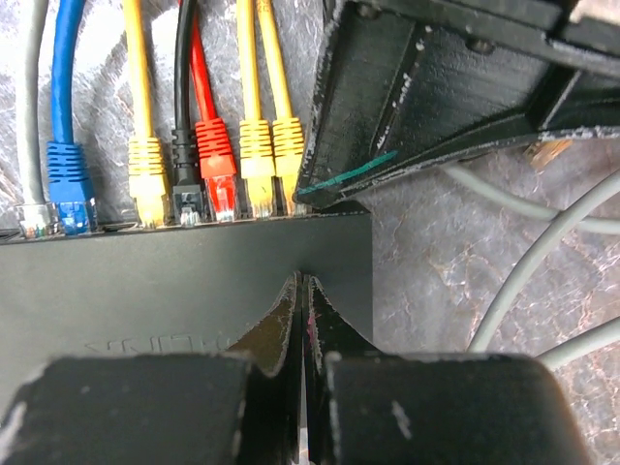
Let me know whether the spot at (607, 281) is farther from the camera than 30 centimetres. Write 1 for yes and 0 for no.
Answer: 0
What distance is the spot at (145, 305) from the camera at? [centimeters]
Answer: 14.8 centimetres
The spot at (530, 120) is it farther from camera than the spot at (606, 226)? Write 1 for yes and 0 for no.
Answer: 0
